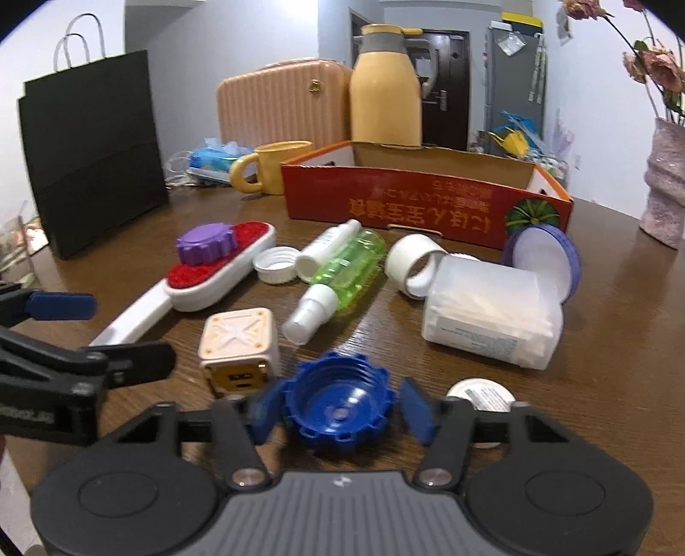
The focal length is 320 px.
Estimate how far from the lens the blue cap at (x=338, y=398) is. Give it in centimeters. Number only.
14.2
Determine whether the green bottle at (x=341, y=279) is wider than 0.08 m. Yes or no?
No.
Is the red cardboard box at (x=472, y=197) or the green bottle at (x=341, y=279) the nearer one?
green bottle
